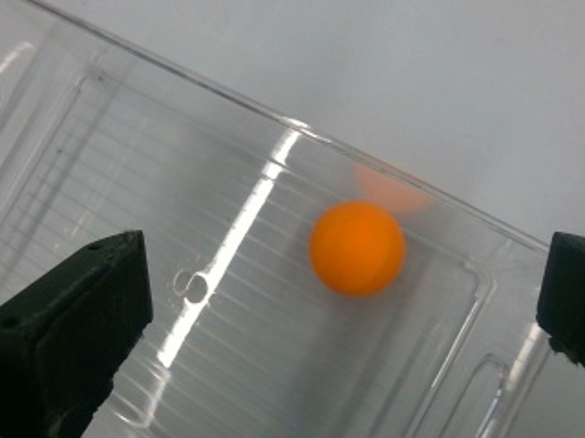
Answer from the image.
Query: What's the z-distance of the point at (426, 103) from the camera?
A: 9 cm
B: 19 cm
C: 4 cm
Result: B
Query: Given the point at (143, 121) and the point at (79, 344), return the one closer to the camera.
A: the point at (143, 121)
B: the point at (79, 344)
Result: B
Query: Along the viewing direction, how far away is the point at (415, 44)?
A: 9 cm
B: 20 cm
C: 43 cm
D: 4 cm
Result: B
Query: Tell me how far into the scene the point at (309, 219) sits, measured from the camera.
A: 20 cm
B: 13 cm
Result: A
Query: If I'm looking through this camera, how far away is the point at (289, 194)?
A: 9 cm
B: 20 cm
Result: B
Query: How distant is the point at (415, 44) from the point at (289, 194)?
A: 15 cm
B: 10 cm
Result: B
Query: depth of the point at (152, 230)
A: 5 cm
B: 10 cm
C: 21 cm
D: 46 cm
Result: C
